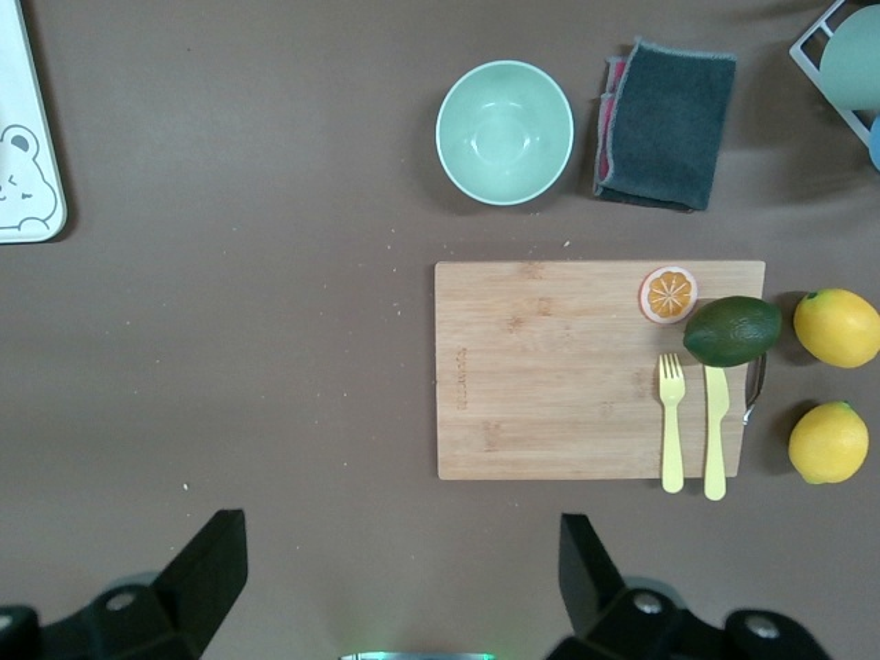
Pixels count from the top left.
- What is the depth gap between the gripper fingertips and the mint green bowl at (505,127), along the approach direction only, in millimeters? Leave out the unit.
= 361
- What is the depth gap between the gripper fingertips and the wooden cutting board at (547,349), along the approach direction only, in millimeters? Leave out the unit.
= 386
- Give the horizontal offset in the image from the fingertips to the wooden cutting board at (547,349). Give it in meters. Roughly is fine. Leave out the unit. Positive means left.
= -0.12
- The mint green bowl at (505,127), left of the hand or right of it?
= right
